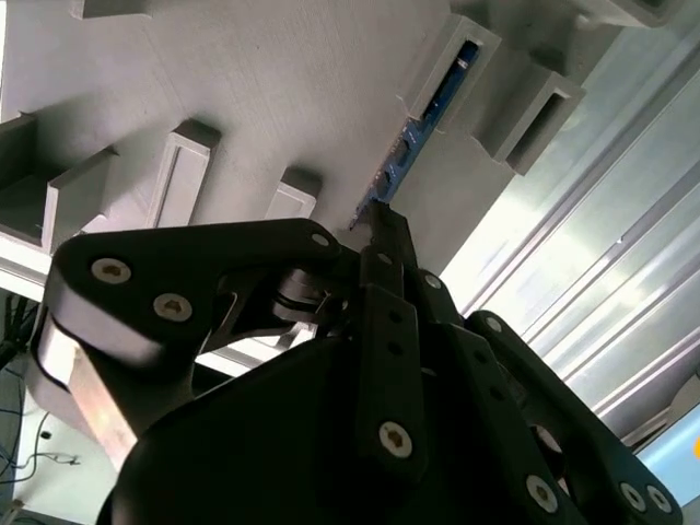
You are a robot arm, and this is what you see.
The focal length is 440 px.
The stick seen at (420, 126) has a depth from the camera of 15.7cm.
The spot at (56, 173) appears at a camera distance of 19.4cm.
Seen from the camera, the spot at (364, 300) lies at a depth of 9.8cm.
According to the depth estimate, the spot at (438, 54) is 14.6cm from the camera.
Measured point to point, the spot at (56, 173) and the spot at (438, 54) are 17.2cm apart.
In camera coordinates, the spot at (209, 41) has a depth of 16.1cm.
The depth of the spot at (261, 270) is 10.1cm.
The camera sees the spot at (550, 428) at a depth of 10.1cm.
